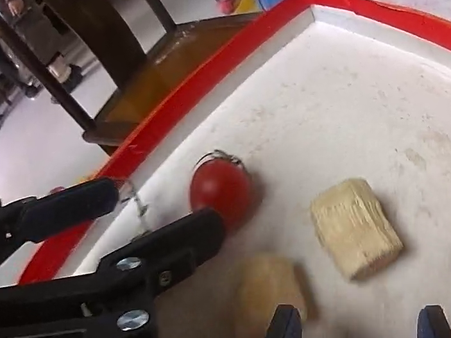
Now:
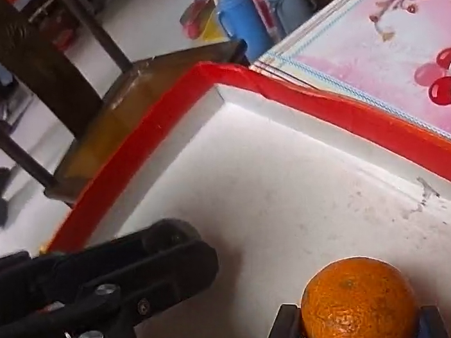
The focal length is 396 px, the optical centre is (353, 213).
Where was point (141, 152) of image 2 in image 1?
[252, 43]
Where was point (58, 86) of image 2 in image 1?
[105, 36]
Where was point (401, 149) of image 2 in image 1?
out of view
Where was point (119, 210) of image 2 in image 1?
[227, 84]
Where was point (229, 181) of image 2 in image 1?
[323, 67]
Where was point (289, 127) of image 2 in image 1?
[369, 37]
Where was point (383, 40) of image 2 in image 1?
out of view
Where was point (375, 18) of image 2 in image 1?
out of view
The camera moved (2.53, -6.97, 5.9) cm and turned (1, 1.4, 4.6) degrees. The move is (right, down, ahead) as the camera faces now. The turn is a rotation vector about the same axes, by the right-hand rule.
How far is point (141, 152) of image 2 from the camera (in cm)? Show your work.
In image 1: (252, 43)
Lens distortion: too large to triangulate
Depth by eye ≈ 17.4 cm
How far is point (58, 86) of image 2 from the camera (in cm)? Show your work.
In image 1: (105, 36)
Lens distortion: too large to triangulate
Depth by eye ≈ 65.4 cm
